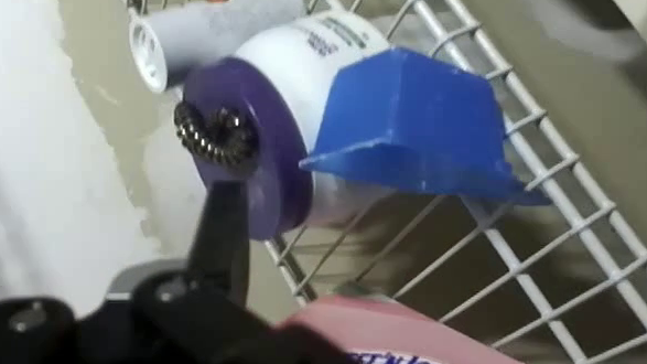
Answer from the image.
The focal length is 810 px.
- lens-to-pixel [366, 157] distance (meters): 0.33
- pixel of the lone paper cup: not in this picture
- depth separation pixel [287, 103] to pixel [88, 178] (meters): 0.27
